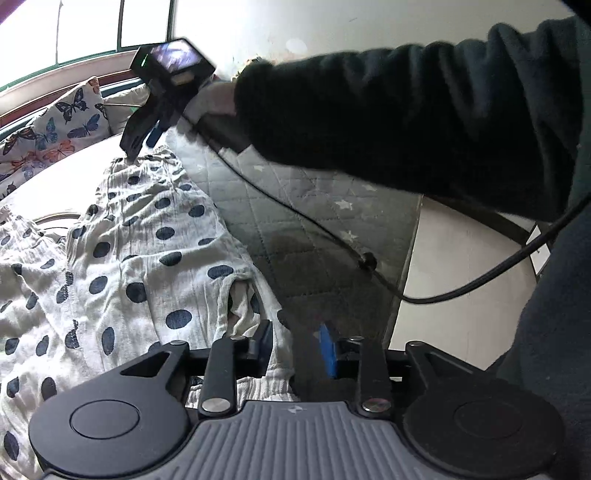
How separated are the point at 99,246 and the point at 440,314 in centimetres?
127.4

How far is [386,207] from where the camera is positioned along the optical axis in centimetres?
38.6

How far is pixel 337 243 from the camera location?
0.304m

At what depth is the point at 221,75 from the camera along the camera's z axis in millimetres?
2091

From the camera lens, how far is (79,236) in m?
0.228

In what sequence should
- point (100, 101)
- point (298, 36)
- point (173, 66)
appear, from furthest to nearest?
point (298, 36), point (100, 101), point (173, 66)

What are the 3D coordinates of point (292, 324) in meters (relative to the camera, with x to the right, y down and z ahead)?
(-0.004, 0.052, 0.219)

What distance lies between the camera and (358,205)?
373 millimetres

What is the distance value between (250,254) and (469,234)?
1863mm

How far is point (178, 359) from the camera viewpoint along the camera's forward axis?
0.081m

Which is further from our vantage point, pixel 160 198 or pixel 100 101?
pixel 100 101

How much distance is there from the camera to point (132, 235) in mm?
258

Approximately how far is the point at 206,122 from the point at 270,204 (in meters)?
0.134

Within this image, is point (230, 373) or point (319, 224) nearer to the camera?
point (230, 373)

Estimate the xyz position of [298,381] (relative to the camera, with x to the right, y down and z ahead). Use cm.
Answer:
(0.0, 8.7, 18.4)

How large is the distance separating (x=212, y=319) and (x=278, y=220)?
6.24 inches

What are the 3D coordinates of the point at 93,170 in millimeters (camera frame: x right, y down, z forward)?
(-377, -165, 381)

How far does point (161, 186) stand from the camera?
33.1cm

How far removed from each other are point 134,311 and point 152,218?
0.138 metres

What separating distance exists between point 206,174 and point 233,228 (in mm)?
150

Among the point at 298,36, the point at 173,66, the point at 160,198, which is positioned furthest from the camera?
the point at 298,36

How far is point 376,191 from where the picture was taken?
41.9 cm

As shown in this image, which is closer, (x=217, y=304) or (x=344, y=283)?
(x=217, y=304)
